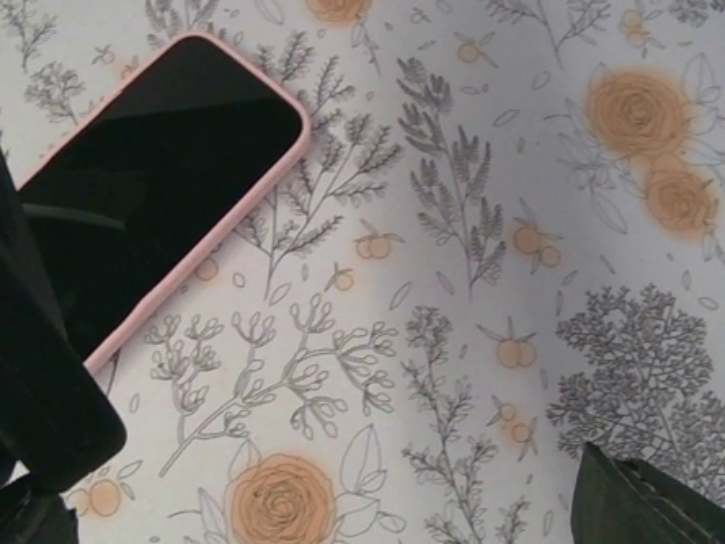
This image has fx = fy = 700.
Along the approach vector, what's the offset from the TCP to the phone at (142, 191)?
About 7.4 inches.
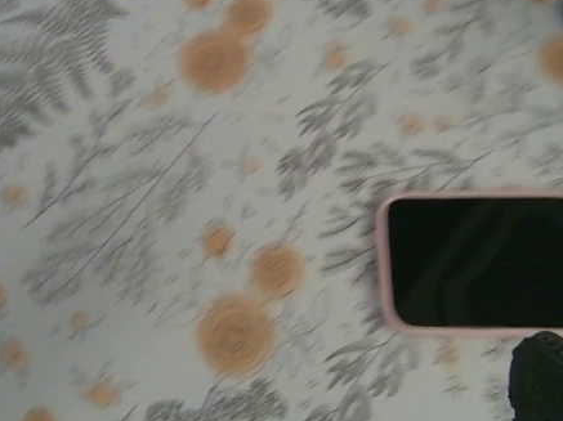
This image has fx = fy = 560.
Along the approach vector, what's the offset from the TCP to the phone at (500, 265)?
About 6.6 inches.
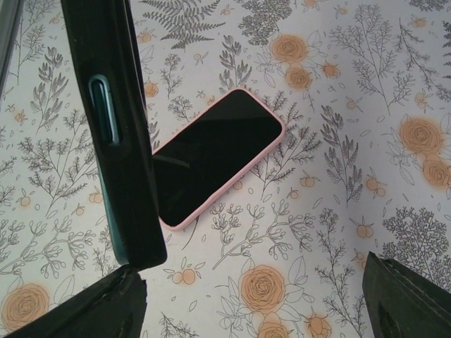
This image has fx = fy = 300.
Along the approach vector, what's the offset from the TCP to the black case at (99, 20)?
About 0.6 inches.
